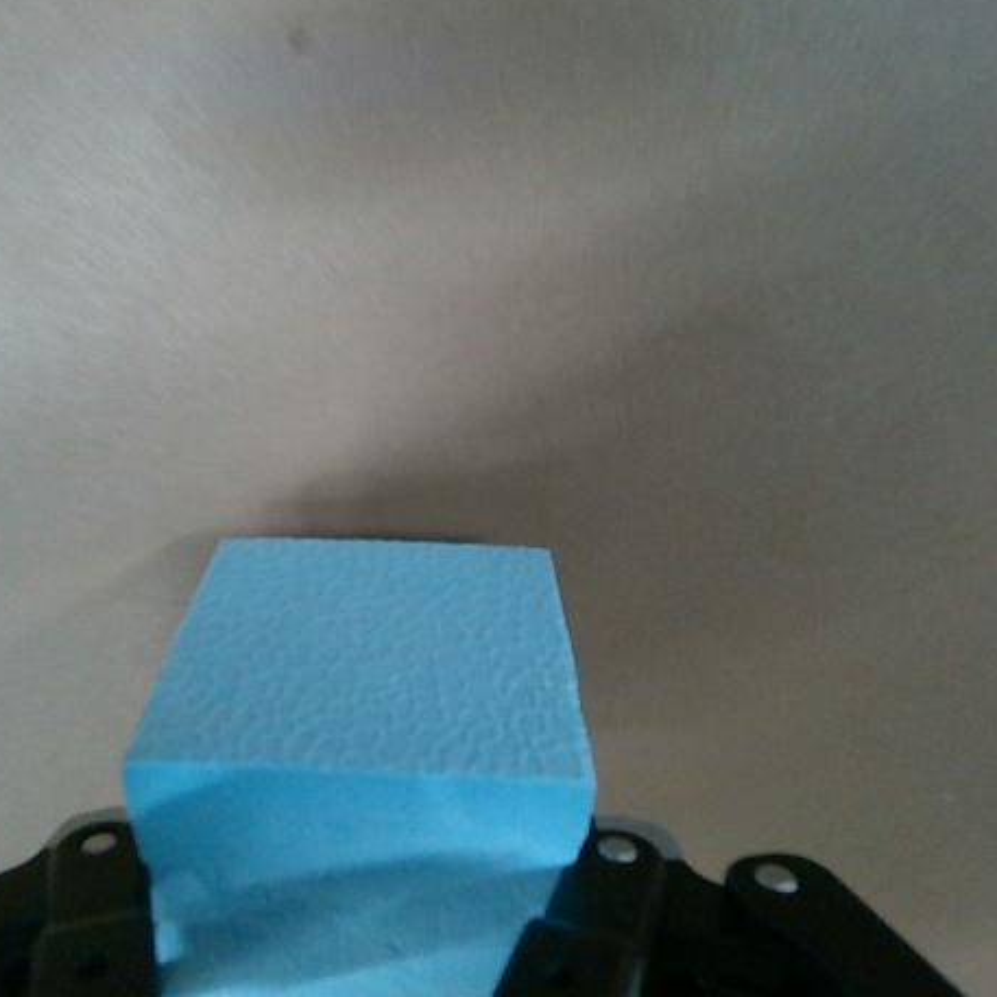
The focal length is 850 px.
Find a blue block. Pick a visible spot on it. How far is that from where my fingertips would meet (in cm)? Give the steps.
Where the fingertips would meet: pixel (377, 802), depth ≈ 16.4 cm
Blue block: pixel (358, 769), depth ≈ 10.6 cm
Forward = object depth - fingertip depth = 10.6 - 16.4 = -5.8 cm
Right of the fingertips ≈ 0.1 cm
Down from the fingertips ≈ -2.6 cm
Distance = sqrt(forward^2 + right^2 + down^2) = sqrt((-5.8)^2 + 0.1^2 + (-2.6)^2) = 6.4 cm
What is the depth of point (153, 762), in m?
0.106
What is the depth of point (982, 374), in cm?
15.6
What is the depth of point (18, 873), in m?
0.115
